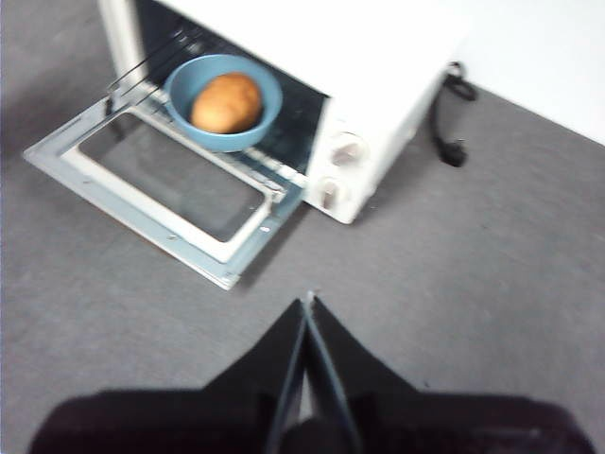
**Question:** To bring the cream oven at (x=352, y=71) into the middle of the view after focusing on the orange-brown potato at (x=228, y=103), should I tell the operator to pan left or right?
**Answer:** Right

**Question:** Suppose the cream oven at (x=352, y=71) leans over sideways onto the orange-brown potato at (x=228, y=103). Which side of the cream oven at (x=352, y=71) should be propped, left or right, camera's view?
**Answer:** Left

